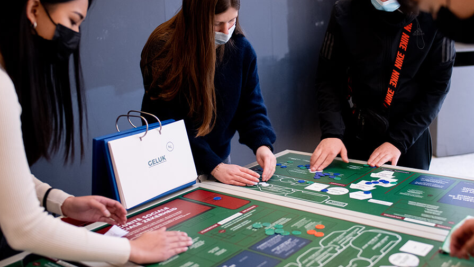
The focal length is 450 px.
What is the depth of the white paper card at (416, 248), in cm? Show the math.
Opposite edges: (399, 249), (433, 245)
Real size ≈ 8.4 cm
Size in the image = √((433 - 399)² + (249 - 245)²) = 34 px
Distance from the camera = focal length · real size / size in the image = 450 · 8.4 / 34 = 111.2 cm
